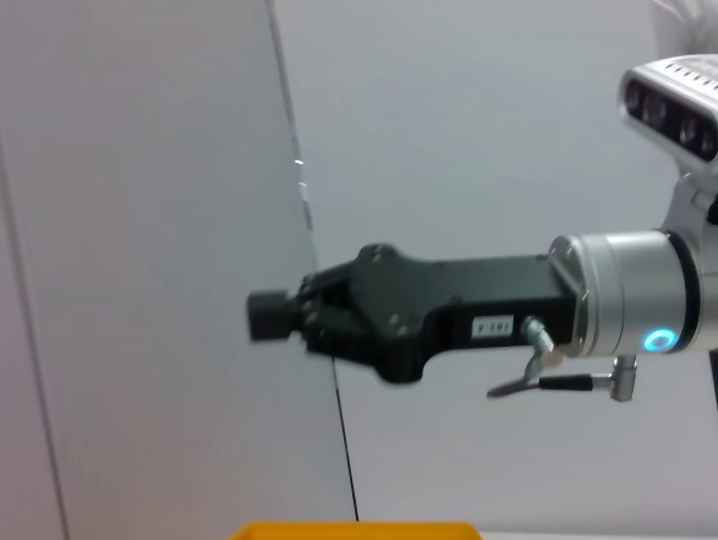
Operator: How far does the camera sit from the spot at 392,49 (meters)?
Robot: 0.821
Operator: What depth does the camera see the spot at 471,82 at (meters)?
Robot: 0.794
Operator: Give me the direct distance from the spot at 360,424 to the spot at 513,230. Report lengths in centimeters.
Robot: 28.7
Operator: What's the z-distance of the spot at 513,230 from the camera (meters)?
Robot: 0.791
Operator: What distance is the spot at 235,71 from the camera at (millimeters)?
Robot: 786
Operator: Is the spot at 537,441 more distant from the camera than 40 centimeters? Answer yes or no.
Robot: Yes
